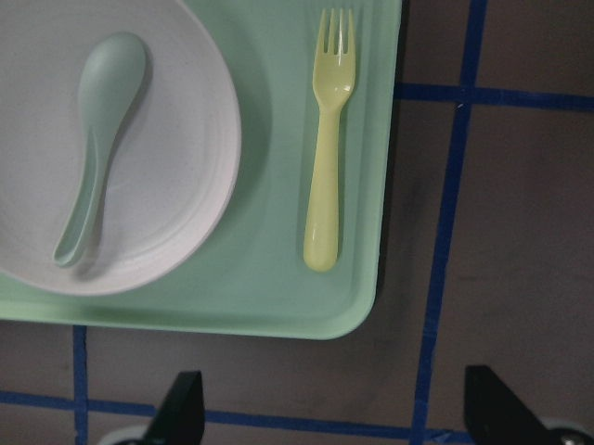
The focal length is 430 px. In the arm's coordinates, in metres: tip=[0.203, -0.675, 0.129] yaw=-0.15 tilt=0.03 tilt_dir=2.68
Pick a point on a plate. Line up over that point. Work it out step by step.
Plate: at (178, 148)
Spot straight below the gripper: (323, 291)
Gap right in the image ~ -0.090 m
Gap up in the image ~ 0.096 m
Image right, in the arm's axes = (cos(yaw), sin(yaw)) = (cos(-0.15), sin(-0.15)) = (0.989, -0.149)
Image up, in the arm's axes = (-sin(yaw), cos(yaw)) = (0.149, 0.989)
Move = gap right * image right + gap up * image up = -0.090 * (0.989, -0.149) + 0.096 * (0.149, 0.989) = (-0.075, 0.108) m
Goal = tip + move = (0.203, -0.675) + (-0.075, 0.108) = (0.128, -0.567) m
Length of the move = sqrt((-0.075)**2 + 0.108**2) = 0.131 m
Lined up before the move (within 0.02 m)? 0.131 >= 0.02, so no
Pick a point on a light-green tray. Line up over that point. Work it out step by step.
Light-green tray: at (246, 283)
Spot straight below the gripper: (323, 291)
Gap right in the image ~ -0.053 m
Gap up in the image ~ 0.006 m
Image right, in the arm's axes = (cos(yaw), sin(yaw)) = (cos(-0.15), sin(-0.15)) = (0.989, -0.149)
Image up, in the arm's axes = (-sin(yaw), cos(yaw)) = (0.149, 0.989)
Move = gap right * image right + gap up * image up = -0.053 * (0.989, -0.149) + 0.006 * (0.149, 0.989) = (-0.052, 0.014) m
Goal = tip + move = (0.203, -0.675) + (-0.052, 0.014) = (0.151, -0.661) m
Length of the move = sqrt((-0.052)**2 + 0.014**2) = 0.054 m
Lined up before the move (within 0.02 m)? 0.054 >= 0.02, so no
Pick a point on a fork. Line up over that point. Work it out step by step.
Fork: at (335, 59)
Spot straight below the gripper: (323, 291)
Gap right in the image ~ 0.009 m
Gap up in the image ~ 0.146 m
Image right, in the arm's axes = (cos(yaw), sin(yaw)) = (cos(-0.15), sin(-0.15)) = (0.989, -0.149)
Image up, in the arm's axes = (-sin(yaw), cos(yaw)) = (0.149, 0.989)
Move = gap right * image right + gap up * image up = 0.009 * (0.989, -0.149) + 0.146 * (0.149, 0.989) = (0.031, 0.143) m
Goal = tip + move = (0.203, -0.675) + (0.031, 0.143) = (0.234, -0.532) m
Length of the move = sqrt(0.031**2 + 0.143**2) = 0.146 m
Lined up before the move (within 0.02 m)? 0.146 >= 0.02, so no
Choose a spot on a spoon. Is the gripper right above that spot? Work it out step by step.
Spoon: at (114, 69)
Spot straight below the gripper: (323, 291)
Gap right in the image ~ -0.123 m
Gap up in the image ~ 0.143 m
Image right, in the arm's axes = (cos(yaw), sin(yaw)) = (cos(-0.15), sin(-0.15)) = (0.989, -0.149)
Image up, in the arm's axes = (-sin(yaw), cos(yaw)) = (0.149, 0.989)
Move = gap right * image right + gap up * image up = -0.123 * (0.989, -0.149) + 0.143 * (0.149, 0.989) = (-0.100, 0.160) m
Goal = tip + move = (0.203, -0.675) + (-0.100, 0.160) = (0.103, -0.515) m
Length of the move = sqrt((-0.100)**2 + 0.160**2) = 0.189 m
Lined up (within 0.02 m)? 0.189 >= 0.02, so no
